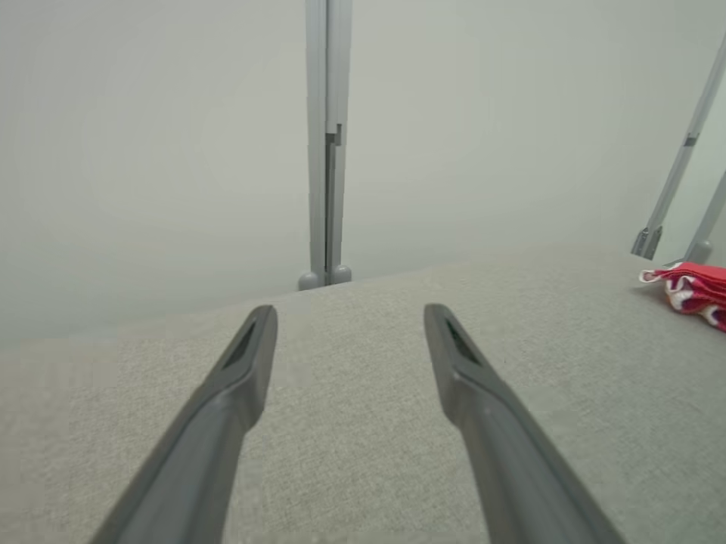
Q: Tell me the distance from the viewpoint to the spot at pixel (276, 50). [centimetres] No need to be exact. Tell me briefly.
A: Looks like 53 cm.
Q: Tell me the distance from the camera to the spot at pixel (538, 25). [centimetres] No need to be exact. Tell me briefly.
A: Around 68 cm.
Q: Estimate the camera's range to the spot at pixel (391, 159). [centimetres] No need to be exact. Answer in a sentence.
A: It's about 68 cm away.
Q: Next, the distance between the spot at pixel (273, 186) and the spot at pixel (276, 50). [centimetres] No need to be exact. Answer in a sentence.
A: It comes to 19 cm.
